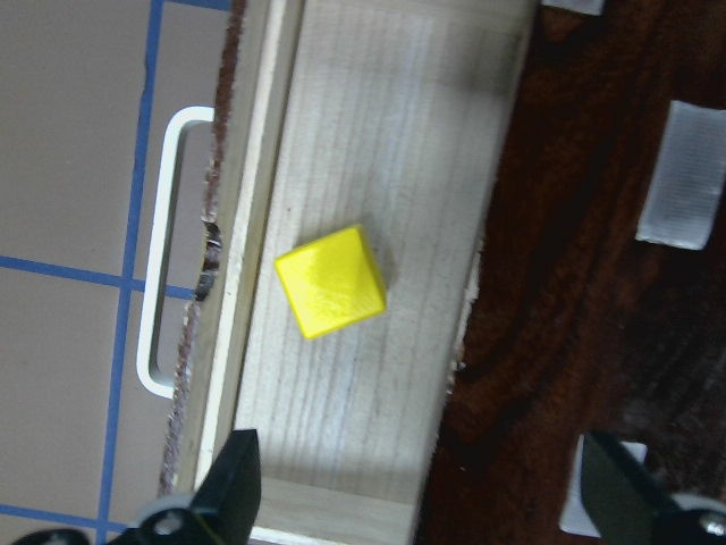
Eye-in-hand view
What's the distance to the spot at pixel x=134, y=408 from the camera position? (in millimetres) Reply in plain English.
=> Looking through the camera, the spot at pixel x=134, y=408 is about 477 millimeters away.
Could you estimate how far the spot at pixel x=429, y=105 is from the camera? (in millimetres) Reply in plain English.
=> The z-distance from the camera to the spot at pixel x=429, y=105 is 310 millimeters.
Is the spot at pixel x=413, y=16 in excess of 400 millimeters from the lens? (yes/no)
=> No.
